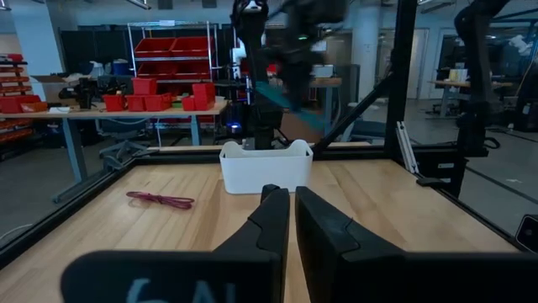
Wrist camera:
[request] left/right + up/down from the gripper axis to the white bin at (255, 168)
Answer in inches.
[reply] left: 1.7 inches, down: 6.3 inches
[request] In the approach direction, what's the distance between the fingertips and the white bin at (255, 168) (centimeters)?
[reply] 41.0 centimeters
